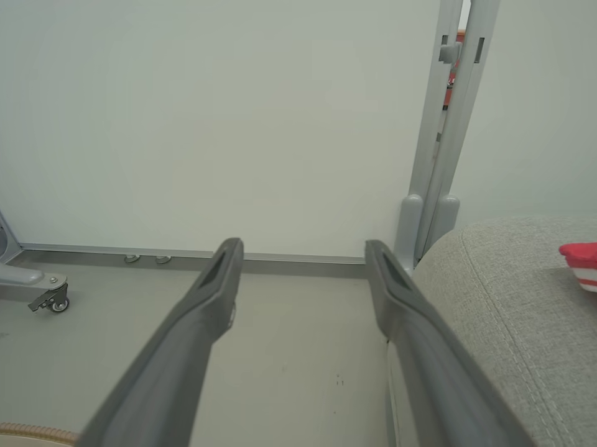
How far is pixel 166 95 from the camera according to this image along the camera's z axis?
50.7 cm

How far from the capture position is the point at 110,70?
491 millimetres

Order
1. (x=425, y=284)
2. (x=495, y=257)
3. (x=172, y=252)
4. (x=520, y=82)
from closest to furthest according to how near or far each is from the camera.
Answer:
1. (x=495, y=257)
2. (x=425, y=284)
3. (x=520, y=82)
4. (x=172, y=252)

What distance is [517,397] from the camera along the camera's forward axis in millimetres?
175

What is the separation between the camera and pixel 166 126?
0.535m

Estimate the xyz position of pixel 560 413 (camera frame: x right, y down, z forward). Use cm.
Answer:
(13.8, 10.0, 15.6)

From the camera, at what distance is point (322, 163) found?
1.801ft

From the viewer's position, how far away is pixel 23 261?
2.523 ft

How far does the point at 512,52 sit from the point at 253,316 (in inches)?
24.20

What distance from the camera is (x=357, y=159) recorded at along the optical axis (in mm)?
540

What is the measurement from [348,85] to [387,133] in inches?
4.04

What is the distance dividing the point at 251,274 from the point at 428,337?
66.2cm

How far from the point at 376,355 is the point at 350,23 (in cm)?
53.1

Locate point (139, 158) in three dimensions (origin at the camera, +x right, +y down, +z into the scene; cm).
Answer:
(-30.2, -12.4, 57.1)

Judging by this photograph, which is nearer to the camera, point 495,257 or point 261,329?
point 495,257

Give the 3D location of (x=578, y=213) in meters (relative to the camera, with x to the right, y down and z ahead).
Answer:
(0.506, -0.017, 0.545)

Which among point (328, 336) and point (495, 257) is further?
point (328, 336)

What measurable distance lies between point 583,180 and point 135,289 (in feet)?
2.948

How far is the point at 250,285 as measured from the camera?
683mm

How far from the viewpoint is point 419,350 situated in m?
0.070

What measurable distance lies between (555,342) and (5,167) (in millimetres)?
897

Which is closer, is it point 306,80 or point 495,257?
point 495,257

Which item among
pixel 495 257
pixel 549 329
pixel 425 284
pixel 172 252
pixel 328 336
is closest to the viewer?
pixel 549 329
